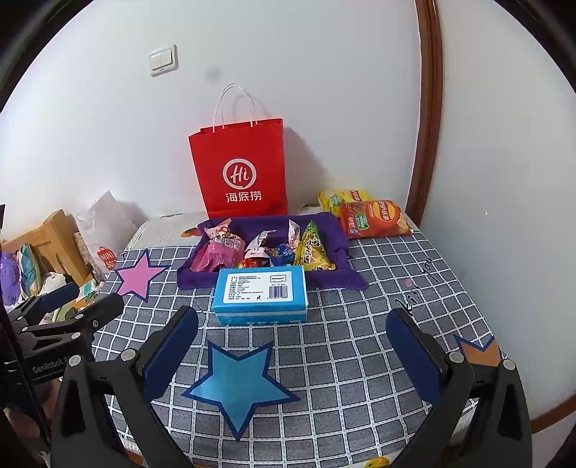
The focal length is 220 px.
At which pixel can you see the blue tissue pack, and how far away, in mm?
[260, 291], 357 mm

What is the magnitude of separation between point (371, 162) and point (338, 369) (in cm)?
61.4

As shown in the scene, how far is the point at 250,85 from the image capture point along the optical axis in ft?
1.570

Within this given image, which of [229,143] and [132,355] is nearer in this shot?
[132,355]

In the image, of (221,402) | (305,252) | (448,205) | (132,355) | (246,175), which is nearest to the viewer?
(132,355)

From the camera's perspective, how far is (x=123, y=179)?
579 millimetres

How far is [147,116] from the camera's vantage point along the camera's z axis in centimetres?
47.4

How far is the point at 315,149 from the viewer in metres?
0.618

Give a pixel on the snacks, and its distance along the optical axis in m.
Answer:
(266, 248), 0.487 m

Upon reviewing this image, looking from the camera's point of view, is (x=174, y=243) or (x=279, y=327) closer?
(x=279, y=327)

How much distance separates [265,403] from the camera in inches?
10.09

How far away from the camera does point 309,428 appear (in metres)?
0.226

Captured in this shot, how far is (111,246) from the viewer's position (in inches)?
21.86

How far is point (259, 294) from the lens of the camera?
1.157 ft

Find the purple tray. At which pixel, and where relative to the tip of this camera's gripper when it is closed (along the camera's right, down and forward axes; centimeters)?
(335,279), offset (8.1, 3.0, 29.3)

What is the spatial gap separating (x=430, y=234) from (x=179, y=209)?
890mm

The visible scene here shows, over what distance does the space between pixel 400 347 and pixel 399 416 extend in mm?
268

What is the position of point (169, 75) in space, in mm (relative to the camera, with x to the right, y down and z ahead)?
(-349, -479, 411)

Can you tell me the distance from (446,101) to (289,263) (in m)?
0.677

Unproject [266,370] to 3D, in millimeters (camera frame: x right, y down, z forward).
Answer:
(-40, 192, 299)
